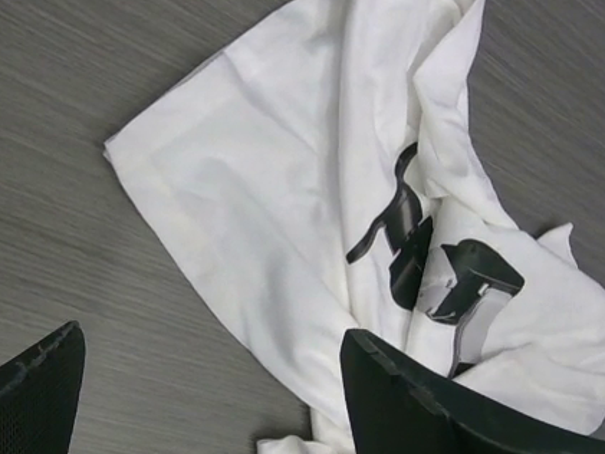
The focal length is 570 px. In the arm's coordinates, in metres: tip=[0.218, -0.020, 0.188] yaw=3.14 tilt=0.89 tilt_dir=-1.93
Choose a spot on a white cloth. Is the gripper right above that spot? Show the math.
White cloth: at (259, 168)
Spot straight below the gripper: (91, 281)
Offset right in the picture ≈ 0.101 m
Offset up in the picture ≈ 0.065 m
Picture right, in the arm's axes = (cos(yaw), sin(yaw)) = (cos(3.14), sin(3.14)) = (-1.000, 0.002)
Picture up, in the arm's axes = (-sin(yaw), cos(yaw)) = (-0.002, -1.000)
Move = offset right * picture right + offset up * picture up = 0.101 * (-1.000, 0.002) + 0.065 * (-0.002, -1.000) = (-0.101, -0.065) m
Goal = tip + move = (0.218, -0.020) + (-0.101, -0.065) = (0.117, -0.085) m
Distance to move = sqrt((-0.101)^2 + (-0.065)^2) = 0.120 m
Lined up (within 0.02 m)? 0.120 >= 0.02, so no
